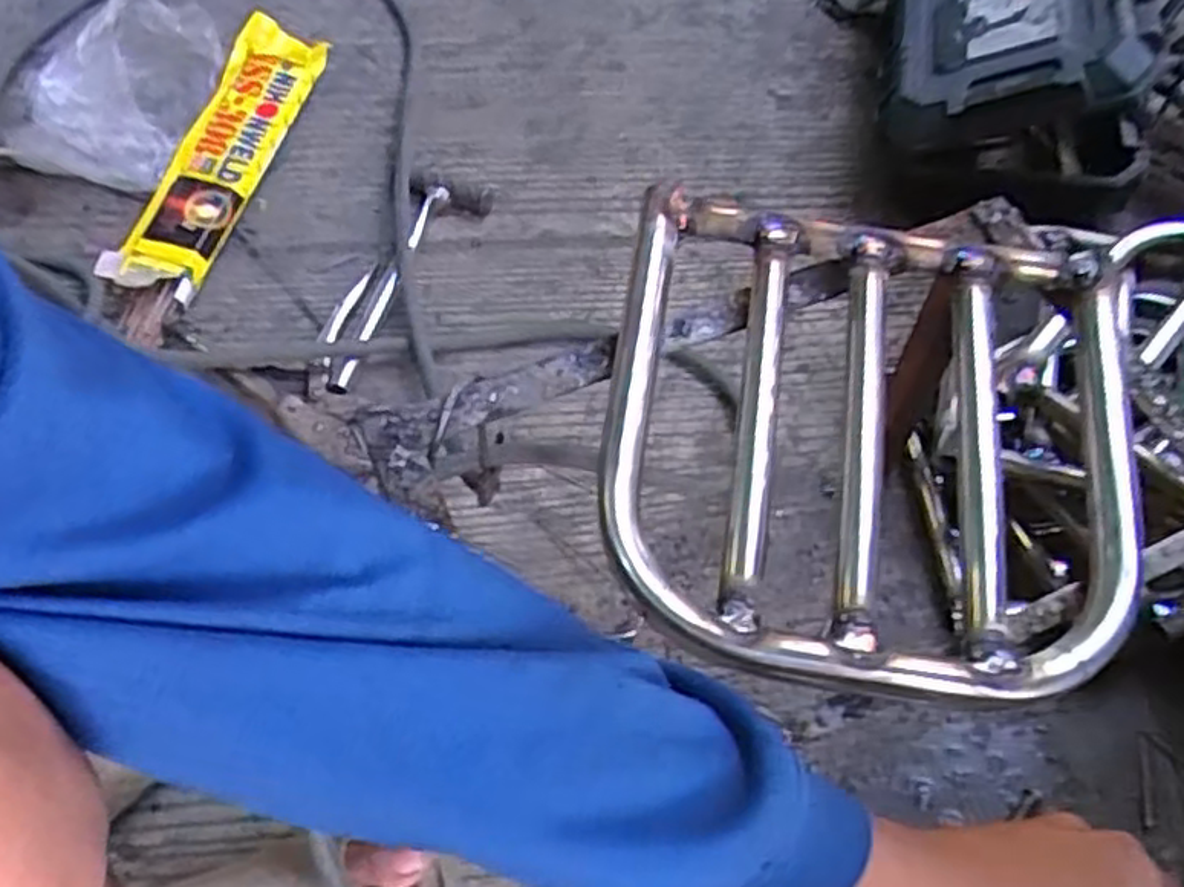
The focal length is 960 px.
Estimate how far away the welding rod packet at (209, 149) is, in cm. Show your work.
Edges: (291, 34), (157, 276)
Physical size ≈ 26.5 cm
Size in pixels = √((291 - 157)² + (276 - 34)²) = 277 px
Depth = focal length · physical size / size in pixels = 960 · 26.5 / 277 = 91.8 cm
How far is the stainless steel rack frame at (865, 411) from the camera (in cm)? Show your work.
Edges: (598, 467), (1136, 463)
Physical size ≈ 24.9 cm
Size in pixels = √((1136 - 598)² + (467 - 463)²) = 538 px
Depth = focal length · physical size / size in pixels = 960 · 24.9 / 538 = 44.4 cm
